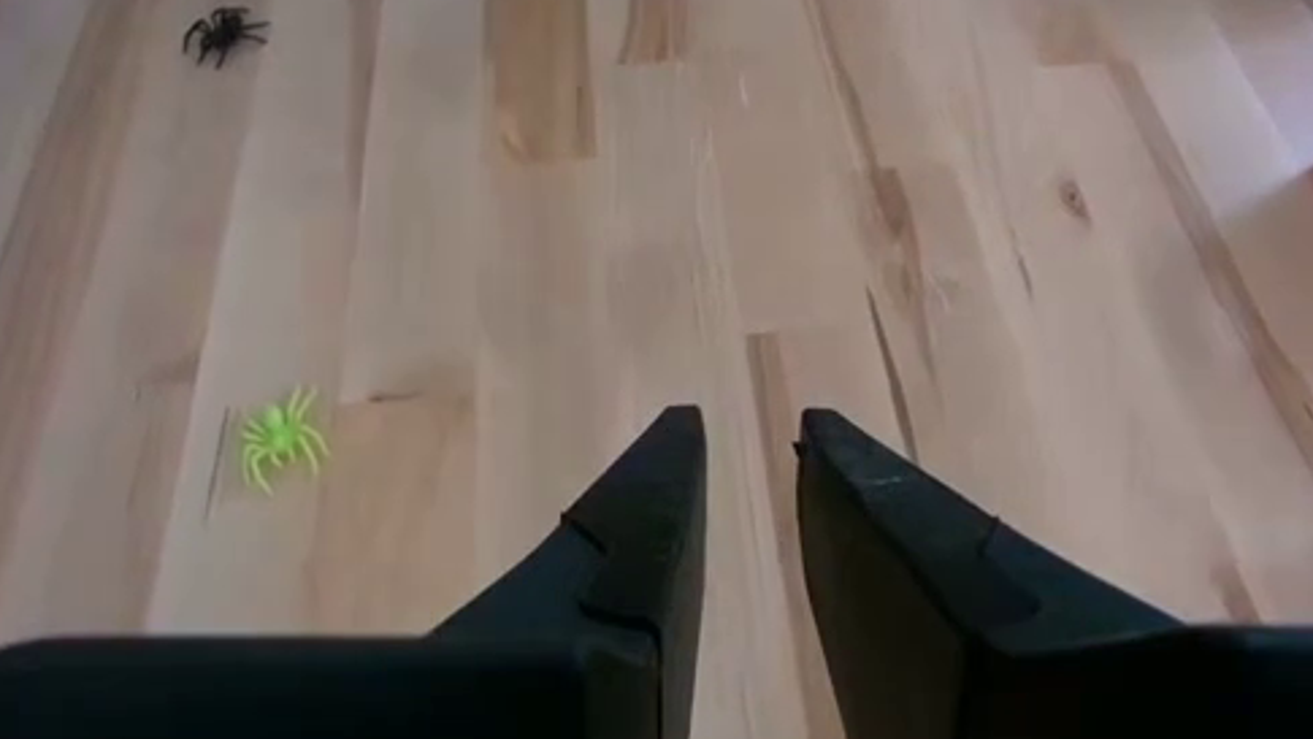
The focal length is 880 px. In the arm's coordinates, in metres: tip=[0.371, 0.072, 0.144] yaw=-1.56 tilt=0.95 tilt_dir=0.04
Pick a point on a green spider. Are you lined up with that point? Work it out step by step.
Green spider: at (285, 437)
Where the gripper would land if lowered straight down: (744, 691)
Offset right in the picture ≈ -0.138 m
Offset up in the picture ≈ 0.071 m
Picture right, in the arm's axes = (cos(yaw), sin(yaw)) = (cos(-1.56), sin(-1.56)) = (0.011, -1.000)
Picture up, in the arm's axes = (-sin(yaw), cos(yaw)) = (1.000, 0.011)
Move = offset right × picture right + offset up × picture up = -0.138 × (0.011, -1.000) + 0.071 × (1.000, 0.011) = (0.069, 0.139) m
New position = tip + move = (0.371, 0.072) + (0.069, 0.139) = (0.440, 0.211) m
Distance to move = √(0.069² + 0.139²) = 0.155 m
Lined up (within 0.02 m)? 0.155 ≥ 0.02, so no
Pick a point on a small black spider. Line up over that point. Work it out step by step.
Small black spider: at (217, 31)
Where the gripper would land if lowered straight down: (744, 691)
Offset right in the picture ≈ -0.209 m
Offset up in the picture ≈ 0.251 m
Picture right, in the arm's axes = (cos(yaw), sin(yaw)) = (cos(-1.56), sin(-1.56)) = (0.011, -1.000)
Picture up, in the arm's axes = (-sin(yaw), cos(yaw)) = (1.000, 0.011)
Move = offset right × picture right + offset up × picture up = -0.209 × (0.011, -1.000) + 0.251 × (1.000, 0.011) = (0.249, 0.212) m
New position = tip + move = (0.371, 0.072) + (0.249, 0.212) = (0.620, 0.284) m
Distance to move = √(0.249² + 0.212²) = 0.327 m
Lined up before moving (within 0.02 m)? 0.327 ≥ 0.02, so no
